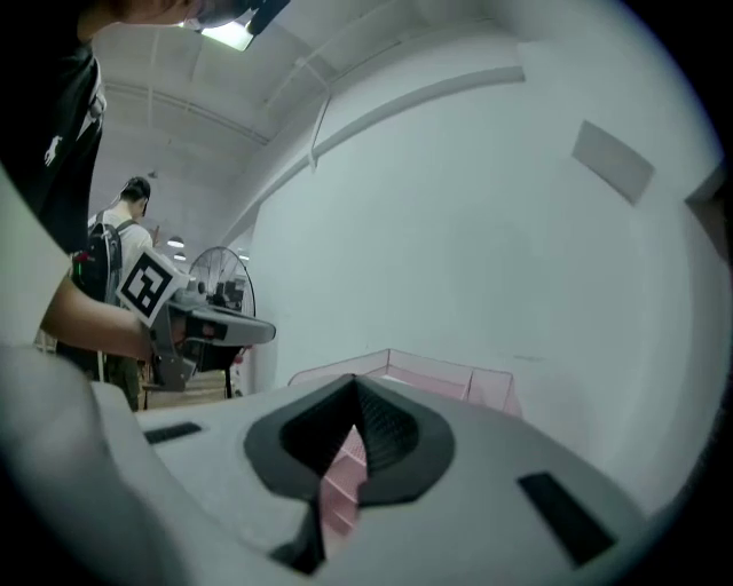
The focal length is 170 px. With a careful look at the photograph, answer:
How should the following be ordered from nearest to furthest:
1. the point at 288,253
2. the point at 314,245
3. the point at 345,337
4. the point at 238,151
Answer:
the point at 345,337, the point at 314,245, the point at 288,253, the point at 238,151

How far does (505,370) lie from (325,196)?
101.4 centimetres

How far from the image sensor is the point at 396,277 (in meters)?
0.543

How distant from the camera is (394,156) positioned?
1.957 feet

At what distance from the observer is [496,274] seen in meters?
0.369

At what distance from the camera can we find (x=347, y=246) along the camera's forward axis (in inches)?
27.12

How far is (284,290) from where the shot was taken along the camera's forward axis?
964 millimetres

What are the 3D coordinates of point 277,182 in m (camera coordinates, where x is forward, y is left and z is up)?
(1.232, 0.727, 0.923)

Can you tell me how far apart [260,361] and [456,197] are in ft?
4.823

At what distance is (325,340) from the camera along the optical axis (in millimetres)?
707

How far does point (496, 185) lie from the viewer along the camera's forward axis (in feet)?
1.221

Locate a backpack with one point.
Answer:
(99, 254)

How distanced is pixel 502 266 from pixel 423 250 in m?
0.224

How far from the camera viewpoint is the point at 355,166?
725 millimetres

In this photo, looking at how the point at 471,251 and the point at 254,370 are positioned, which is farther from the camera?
the point at 254,370

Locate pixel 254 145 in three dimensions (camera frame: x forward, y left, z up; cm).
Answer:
(186.1, 162.6, 217.9)

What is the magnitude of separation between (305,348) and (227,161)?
11.487ft

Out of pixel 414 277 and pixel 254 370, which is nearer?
pixel 414 277
